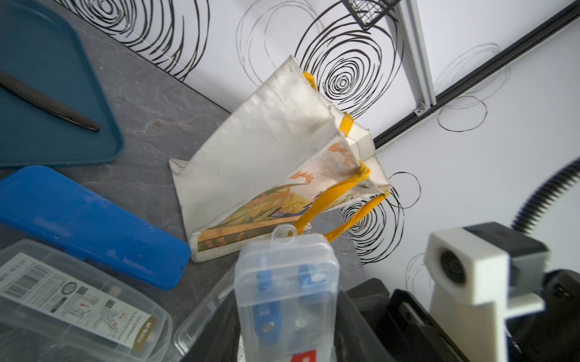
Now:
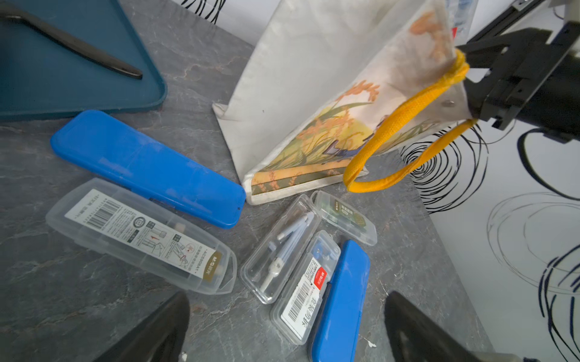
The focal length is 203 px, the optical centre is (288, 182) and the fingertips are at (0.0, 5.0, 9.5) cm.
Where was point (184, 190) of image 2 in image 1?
[125, 250]
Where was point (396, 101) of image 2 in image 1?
[327, 183]
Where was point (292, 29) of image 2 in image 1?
[248, 124]
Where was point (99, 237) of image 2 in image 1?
[16, 308]
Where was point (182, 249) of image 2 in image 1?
[113, 317]
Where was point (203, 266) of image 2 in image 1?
[135, 334]
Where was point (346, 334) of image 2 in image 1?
out of view
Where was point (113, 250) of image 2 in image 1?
[29, 323]
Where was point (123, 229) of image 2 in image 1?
[48, 297]
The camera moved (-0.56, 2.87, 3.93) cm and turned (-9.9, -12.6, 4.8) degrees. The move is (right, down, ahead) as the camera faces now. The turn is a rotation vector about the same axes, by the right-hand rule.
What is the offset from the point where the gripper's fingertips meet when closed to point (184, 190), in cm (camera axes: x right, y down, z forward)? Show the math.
Match in image 1: (125, 250)
Lens distortion: small, but non-square pixels can throw off triangulation
Estimated depth ≈ 19.7 cm
Right of the camera = (x − centre x) × depth / focal length = (184 − 288) × 19.7 / 203 = -10.1 cm
Down from the camera = (y − centre y) × depth / focal length = (190 − 182) × 19.7 / 203 = 0.8 cm
Offset = (right, down, depth) − fingertips = (-10.1, 0.8, 19.7) − (0.0, 5.0, 9.5) = (-10.1, -4.2, 10.2) cm
Is that point where the fingertips would close? no
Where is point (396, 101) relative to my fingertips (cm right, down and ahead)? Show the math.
Match in image 1: (327, 183)
Lens distortion: small, but non-square pixels can throw off triangulation
Estimated depth ≈ 20.7 cm
Right of the camera ≈ 11.1 cm
Down from the camera ≈ -7.8 cm
Offset = (right, down, depth) − fingertips = (11.1, -7.8, 20.7) − (0.0, 5.0, 9.5) = (11.1, -12.8, 11.2) cm
Is that point where the fingertips would close? no
